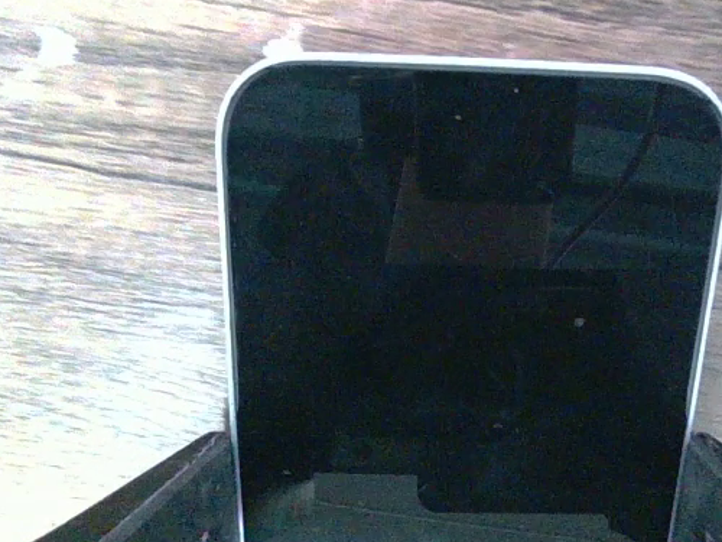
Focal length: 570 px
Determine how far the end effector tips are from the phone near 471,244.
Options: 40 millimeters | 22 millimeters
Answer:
40 millimeters
